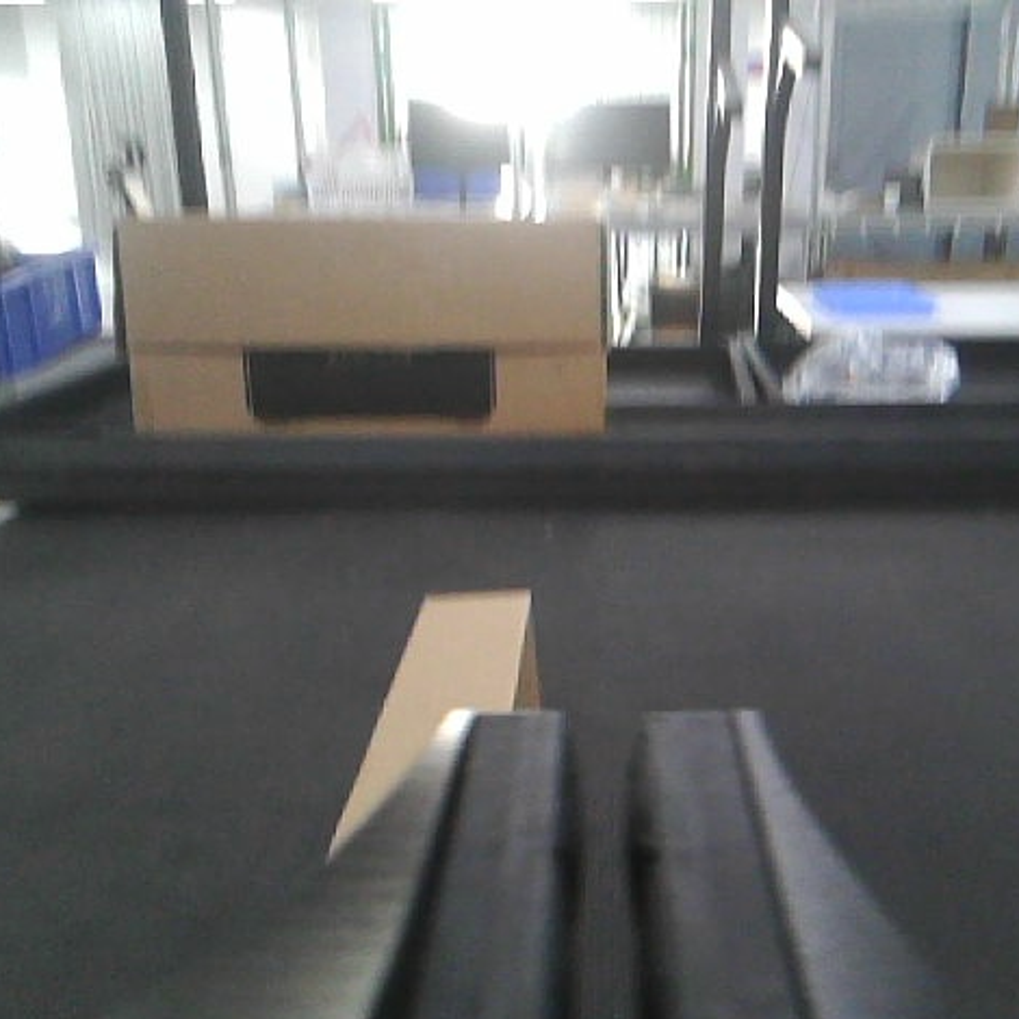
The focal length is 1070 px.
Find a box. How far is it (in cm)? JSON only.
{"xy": [389, 324], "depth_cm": 105.1}
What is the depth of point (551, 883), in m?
0.084
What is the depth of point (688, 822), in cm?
8.9
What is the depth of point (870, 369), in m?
1.770
